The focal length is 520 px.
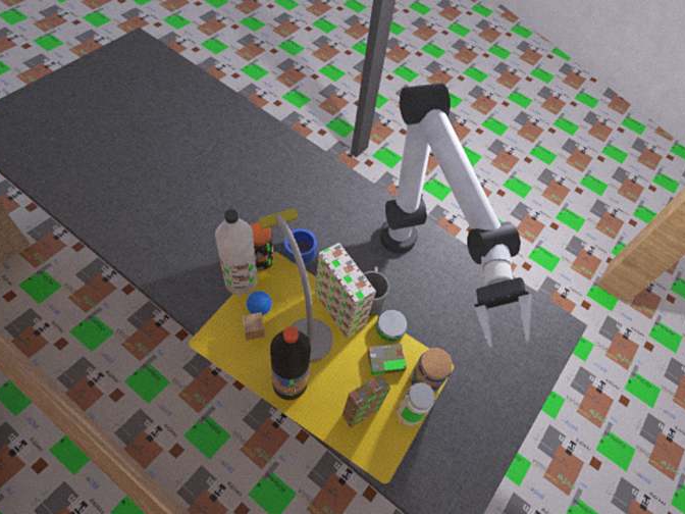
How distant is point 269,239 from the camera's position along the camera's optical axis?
1.374m

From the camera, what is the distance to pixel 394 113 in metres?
2.786

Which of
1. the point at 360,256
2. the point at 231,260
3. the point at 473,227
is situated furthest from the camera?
the point at 360,256

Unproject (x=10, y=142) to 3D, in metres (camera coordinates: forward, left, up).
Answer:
(1.642, 1.026, 0.355)

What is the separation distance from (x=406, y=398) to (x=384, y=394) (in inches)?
2.26

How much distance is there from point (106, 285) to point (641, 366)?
2219 millimetres

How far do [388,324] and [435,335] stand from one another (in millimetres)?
142

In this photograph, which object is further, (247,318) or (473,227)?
(247,318)

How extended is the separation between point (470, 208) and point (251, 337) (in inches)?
25.35

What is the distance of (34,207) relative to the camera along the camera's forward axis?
2260mm

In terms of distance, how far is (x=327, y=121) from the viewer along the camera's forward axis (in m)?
2.704

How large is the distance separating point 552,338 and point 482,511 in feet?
1.709

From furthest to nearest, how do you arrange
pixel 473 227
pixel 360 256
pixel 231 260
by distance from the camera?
pixel 360 256 → pixel 231 260 → pixel 473 227

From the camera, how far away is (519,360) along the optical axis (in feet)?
4.601

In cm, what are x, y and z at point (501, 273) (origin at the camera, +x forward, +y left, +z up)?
(112.3, -34.9, -3.7)

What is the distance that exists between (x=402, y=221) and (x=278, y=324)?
43.9 cm

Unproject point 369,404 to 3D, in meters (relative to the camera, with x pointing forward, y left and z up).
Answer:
(1.156, -0.061, -0.330)

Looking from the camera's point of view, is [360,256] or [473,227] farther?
[360,256]

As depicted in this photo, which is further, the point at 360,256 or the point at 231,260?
the point at 360,256

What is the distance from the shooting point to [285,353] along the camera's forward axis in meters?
1.076

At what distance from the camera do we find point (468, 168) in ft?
3.884

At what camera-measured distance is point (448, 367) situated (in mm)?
1237

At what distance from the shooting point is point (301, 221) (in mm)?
1583
